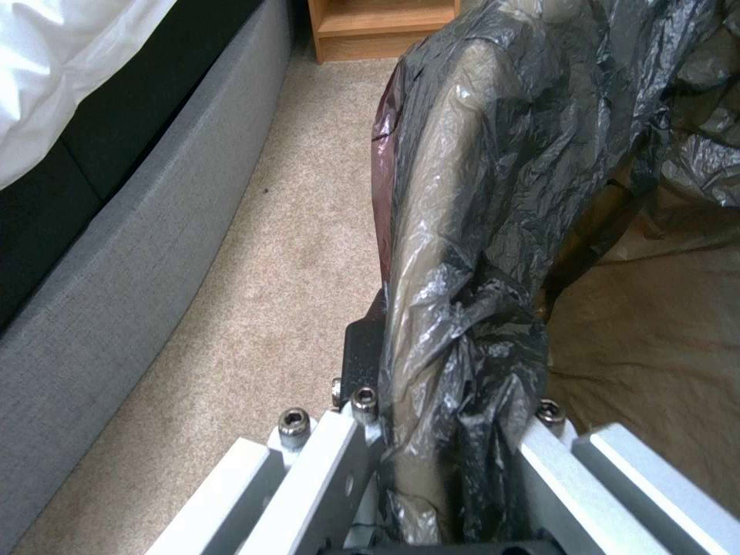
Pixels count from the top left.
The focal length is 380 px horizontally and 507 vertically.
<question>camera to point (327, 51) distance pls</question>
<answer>approximately 108.9 cm</answer>
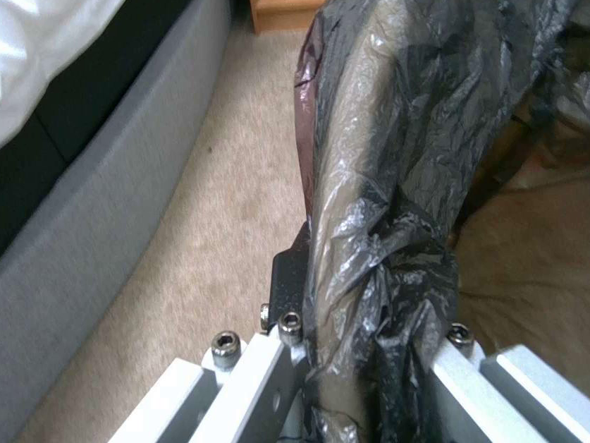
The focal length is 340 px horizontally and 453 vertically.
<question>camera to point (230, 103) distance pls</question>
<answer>approximately 93.2 cm</answer>
